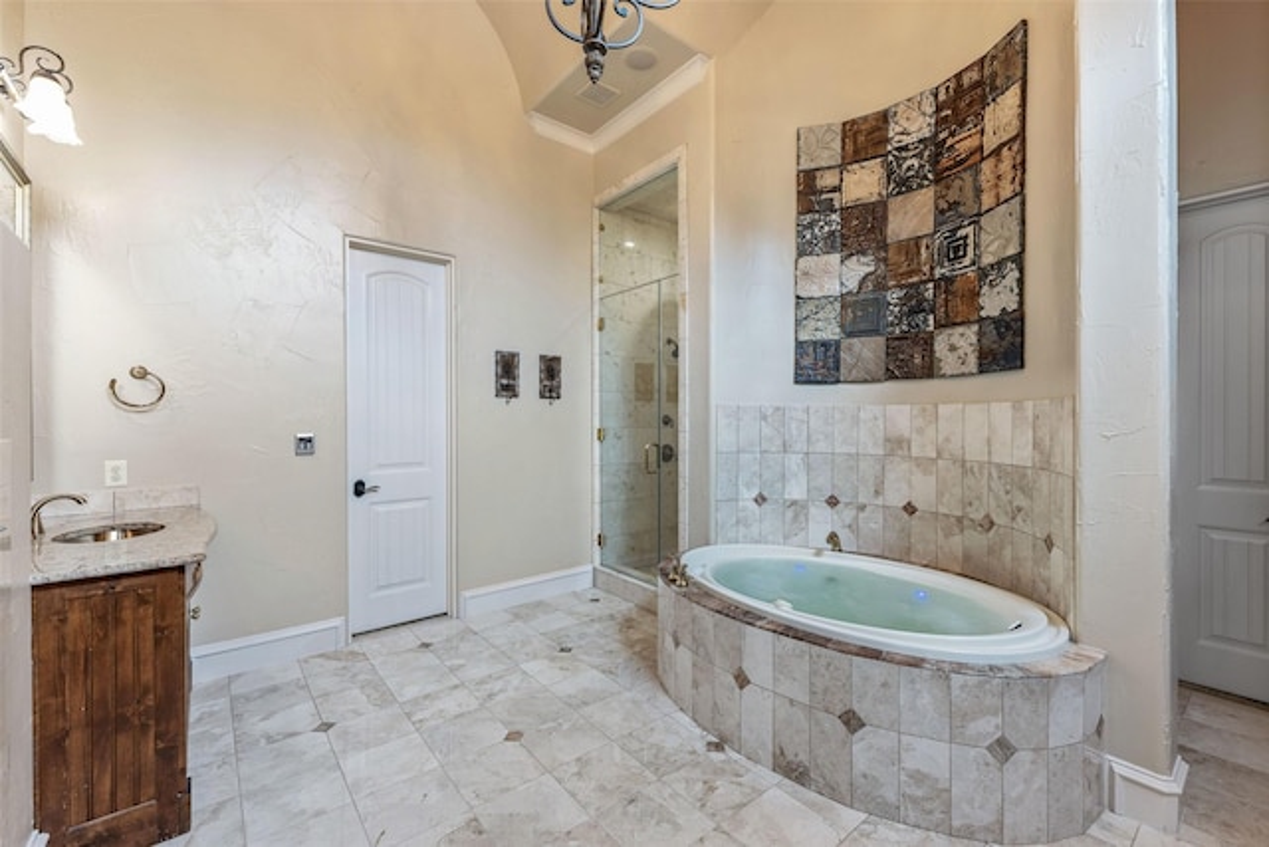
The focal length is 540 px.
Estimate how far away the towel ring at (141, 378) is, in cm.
243.4
